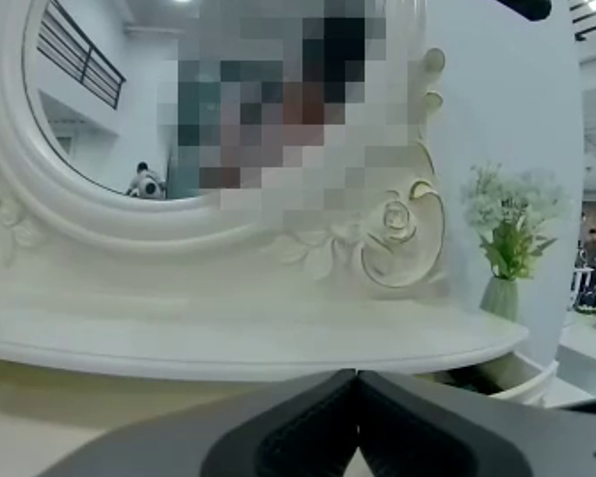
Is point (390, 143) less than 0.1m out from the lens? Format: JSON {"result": false}
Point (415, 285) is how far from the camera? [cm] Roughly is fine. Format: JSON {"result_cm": 31}
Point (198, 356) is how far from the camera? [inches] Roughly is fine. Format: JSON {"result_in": 7}
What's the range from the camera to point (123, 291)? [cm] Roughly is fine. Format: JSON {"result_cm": 25}
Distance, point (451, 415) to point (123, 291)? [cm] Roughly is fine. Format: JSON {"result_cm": 29}
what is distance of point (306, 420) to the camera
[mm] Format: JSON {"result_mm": 74}
